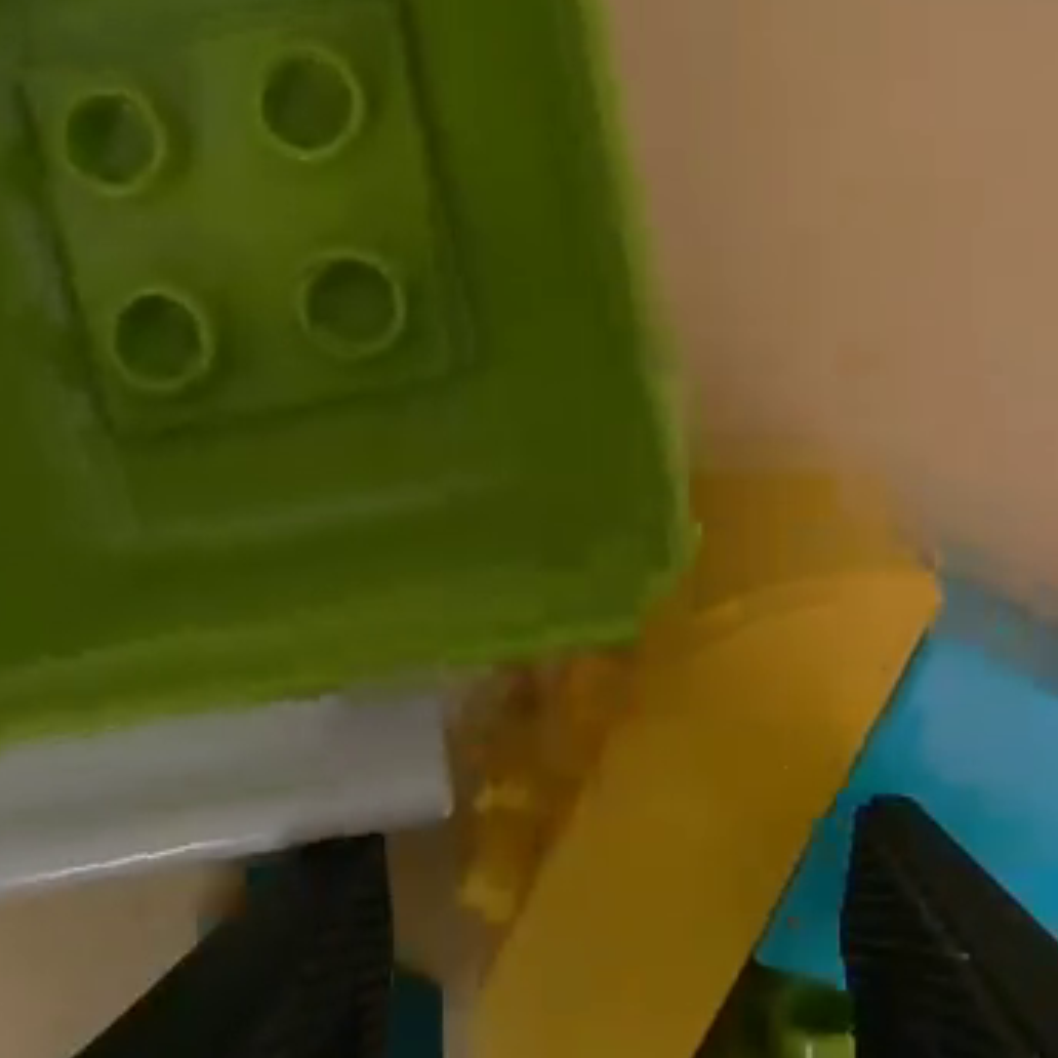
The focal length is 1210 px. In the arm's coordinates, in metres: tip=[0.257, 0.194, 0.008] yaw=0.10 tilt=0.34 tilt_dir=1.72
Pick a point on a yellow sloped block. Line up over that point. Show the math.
Yellow sloped block: at (668, 871)
Spot straight below the gripper: (623, 843)
Offset right in the picture ~ 0.004 m
Offset up in the picture ~ -0.002 m
Picture right, in the arm's axes = (cos(yaw), sin(yaw)) = (cos(0.10), sin(0.10)) = (0.995, 0.100)
Picture up, in the arm's axes = (-sin(yaw), cos(yaw)) = (-0.100, 0.995)
Move = offset right * picture right + offset up * picture up = 0.004 * (0.995, 0.100) + (-0.002) * (-0.100, 0.995) = (0.004, -0.002) m
Target = tip + move = (0.257, 0.194) + (0.004, -0.002) = (0.261, 0.192) m
Length of the move = sqrt(0.004**2 + (-0.002)**2) = 0.004 m
Already lined up (within 0.02 m)? 0.004 < 0.02, so yes
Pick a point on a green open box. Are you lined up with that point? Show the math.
Green open box: at (161, 306)
Spot straight below the gripper: (623, 843)
Offset right in the picture ~ -0.042 m
Offset up in the picture ~ 0.045 m
Picture right, in the arm's axes = (cos(yaw), sin(yaw)) = (cos(0.10), sin(0.10)) = (0.995, 0.100)
Picture up, in the arm's axes = (-sin(yaw), cos(yaw)) = (-0.100, 0.995)
Move = offset right * picture right + offset up * picture up = -0.042 * (0.995, 0.100) + 0.045 * (-0.100, 0.995) = (-0.046, 0.041) m
Target = tip + move = (0.257, 0.194) + (-0.046, 0.041) = (0.211, 0.235) m
Length of the move = sqrt((-0.046)**2 + 0.041**2) = 0.062 m
Lined up (within 0.02 m)? 0.062 >= 0.02, so no
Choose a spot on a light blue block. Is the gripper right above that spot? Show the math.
Light blue block: at (1019, 761)
Spot straight below the gripper: (623, 843)
Offset right in the picture ~ 0.033 m
Offset up in the picture ~ 0.007 m
Picture right, in the arm's axes = (cos(yaw), sin(yaw)) = (cos(0.10), sin(0.10)) = (0.995, 0.100)
Picture up, in the arm's axes = (-sin(yaw), cos(yaw)) = (-0.100, 0.995)
Move = offset right * picture right + offset up * picture up = 0.033 * (0.995, 0.100) + 0.007 * (-0.100, 0.995) = (0.032, 0.010) m
Target = tip + move = (0.257, 0.194) + (0.032, 0.010) = (0.289, 0.204) m
Length of the move = sqrt(0.032**2 + 0.010**2) = 0.034 m
Lined up (within 0.02 m)? 0.034 >= 0.02, so no
